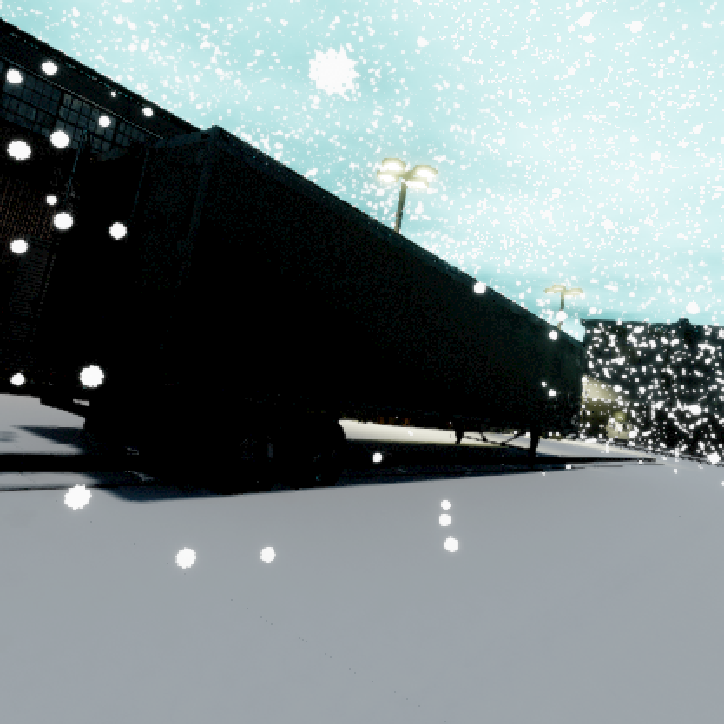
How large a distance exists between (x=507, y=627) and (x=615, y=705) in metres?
0.90

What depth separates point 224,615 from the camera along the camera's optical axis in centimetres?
344

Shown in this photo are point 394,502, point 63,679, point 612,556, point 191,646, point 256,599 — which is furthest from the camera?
point 394,502

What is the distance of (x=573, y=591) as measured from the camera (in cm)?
500

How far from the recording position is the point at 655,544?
770cm

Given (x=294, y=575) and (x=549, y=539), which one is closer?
(x=294, y=575)

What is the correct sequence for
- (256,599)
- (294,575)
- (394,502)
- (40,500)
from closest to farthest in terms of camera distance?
(256,599) < (294,575) < (40,500) < (394,502)

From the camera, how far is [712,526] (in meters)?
10.2

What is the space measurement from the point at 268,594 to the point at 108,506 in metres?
2.22

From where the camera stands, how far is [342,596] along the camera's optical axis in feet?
13.2

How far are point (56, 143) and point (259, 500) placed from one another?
410 centimetres

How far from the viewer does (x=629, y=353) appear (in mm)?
73555

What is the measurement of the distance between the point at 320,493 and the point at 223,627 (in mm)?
4123

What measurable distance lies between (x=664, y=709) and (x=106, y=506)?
14.8 feet

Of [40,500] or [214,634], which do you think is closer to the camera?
[214,634]

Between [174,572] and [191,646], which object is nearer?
[191,646]

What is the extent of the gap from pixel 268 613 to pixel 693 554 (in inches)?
248

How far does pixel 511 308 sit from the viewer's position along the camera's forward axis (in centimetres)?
1258

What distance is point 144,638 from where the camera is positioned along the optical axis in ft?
9.91

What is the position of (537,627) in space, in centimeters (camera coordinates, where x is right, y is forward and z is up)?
(123, 405, -181)

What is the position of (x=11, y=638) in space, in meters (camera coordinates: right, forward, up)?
(-1.63, 2.82, -1.27)

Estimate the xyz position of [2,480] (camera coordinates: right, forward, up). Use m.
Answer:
(-3.26, 5.34, -1.04)

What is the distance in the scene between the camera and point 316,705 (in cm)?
268
